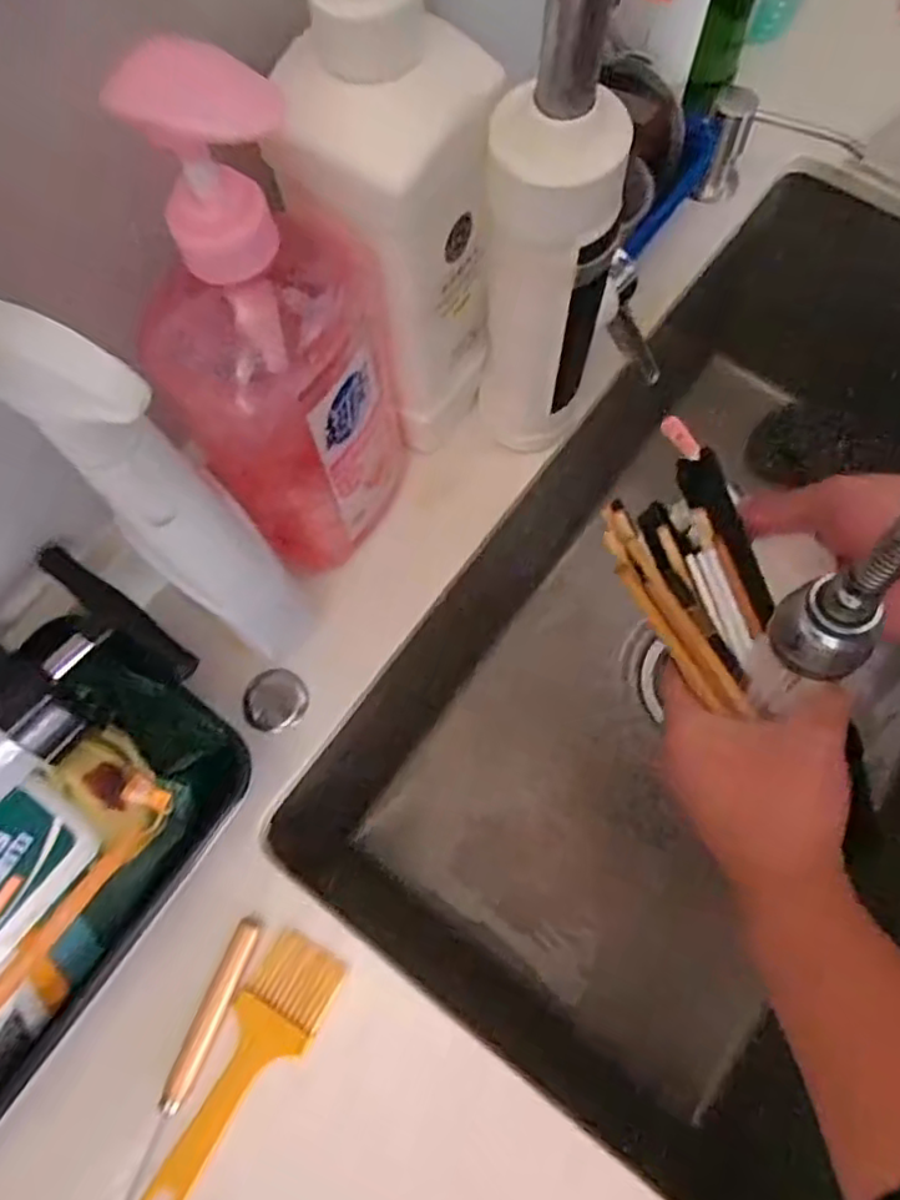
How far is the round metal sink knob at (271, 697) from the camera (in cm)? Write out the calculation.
Opposite edges: (242, 700), (310, 700)
True size ≈ 3.9 cm
Size in the image = 310 - 242 = 68 px
Focal length ≈ 740 px
Depth = focal length * true size / size in the image = 740 * 3.9 / 68 = 42.4 cm
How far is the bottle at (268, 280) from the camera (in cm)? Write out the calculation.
Opposite edges: (123, 57), (373, 530)
True size ≈ 23.3 cm
Size in the image = sqrt((373 - 123)^2 + (530 - 57)^2) = 535 px
Depth = focal length * true size / size in the image = 740 * 23.3 / 535 = 32.2 cm
